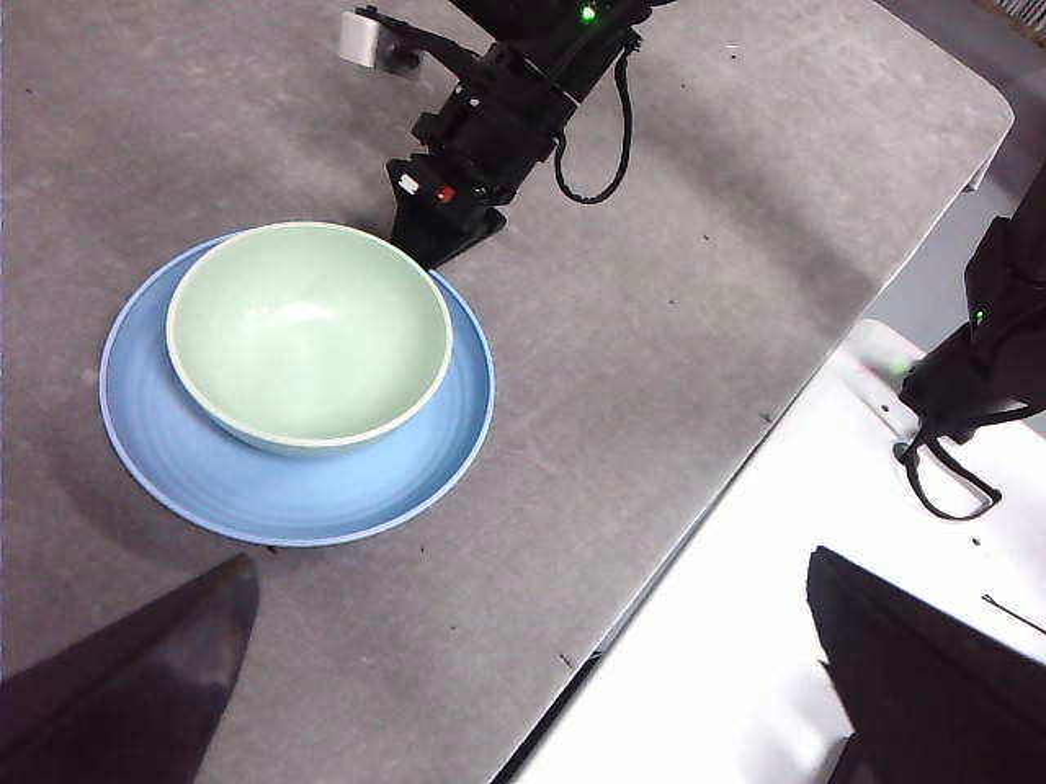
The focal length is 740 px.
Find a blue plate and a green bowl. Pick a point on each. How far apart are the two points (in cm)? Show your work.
Blue plate: at (249, 494), depth ≈ 37.3 cm
Green bowl: at (311, 335), depth ≈ 42.7 cm
Difference in the image plane ≈ 8.5 cm
Depth difference = 42.7 - 37.3 = 5.4 cm
Straight-line distance = √(difference in the image plane² + depth difference²) = √(8.5² + 5.4²) = 10.1 cm
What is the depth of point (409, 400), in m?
0.402
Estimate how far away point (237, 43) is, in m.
0.553
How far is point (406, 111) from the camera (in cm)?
56.2
